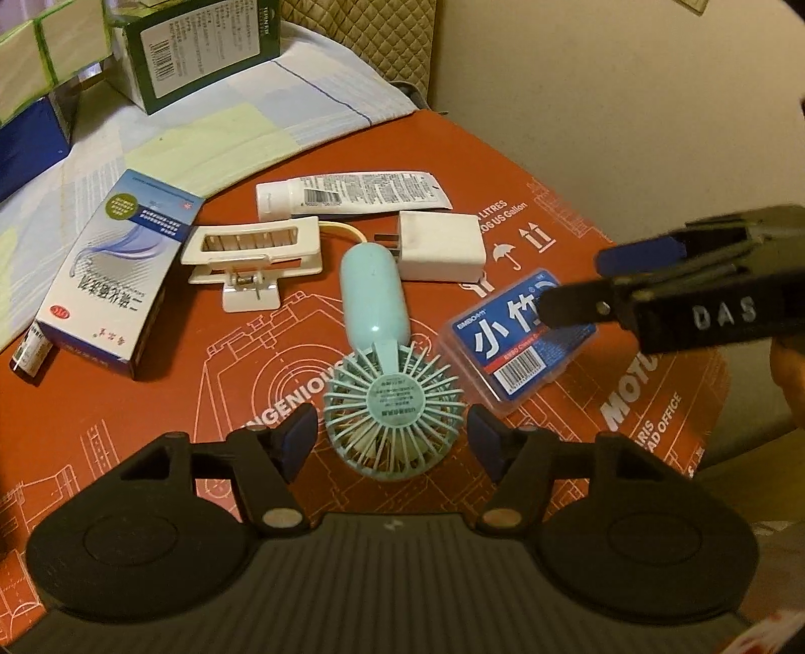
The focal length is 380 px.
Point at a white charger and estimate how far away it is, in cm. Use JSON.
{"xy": [437, 246], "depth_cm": 21.7}
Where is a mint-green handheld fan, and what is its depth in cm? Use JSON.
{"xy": [392, 407], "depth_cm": 14.7}
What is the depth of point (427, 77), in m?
0.771
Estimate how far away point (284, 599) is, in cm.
4.1
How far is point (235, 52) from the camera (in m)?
0.351
